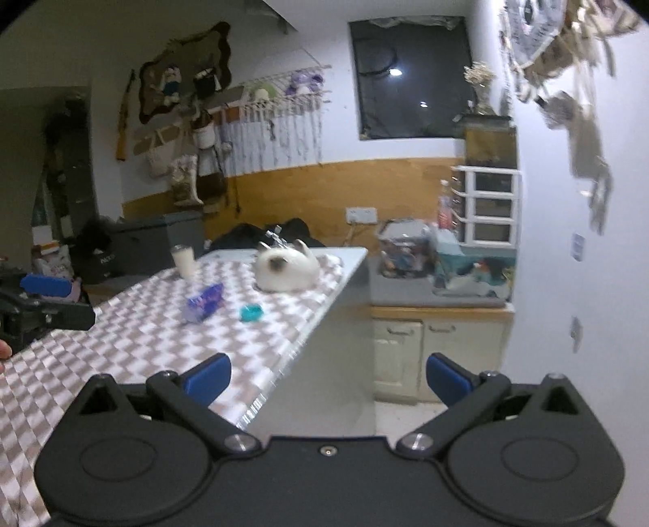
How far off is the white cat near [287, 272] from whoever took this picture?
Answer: About 74 centimeters
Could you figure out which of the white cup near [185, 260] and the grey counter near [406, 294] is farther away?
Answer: The grey counter
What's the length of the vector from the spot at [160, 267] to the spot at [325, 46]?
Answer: About 173 centimeters
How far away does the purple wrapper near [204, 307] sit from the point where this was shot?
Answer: About 63 centimeters
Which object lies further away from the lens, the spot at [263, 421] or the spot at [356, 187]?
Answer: The spot at [356, 187]
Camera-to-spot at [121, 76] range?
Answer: About 175 centimeters
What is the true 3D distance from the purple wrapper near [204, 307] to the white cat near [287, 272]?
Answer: About 22 centimeters
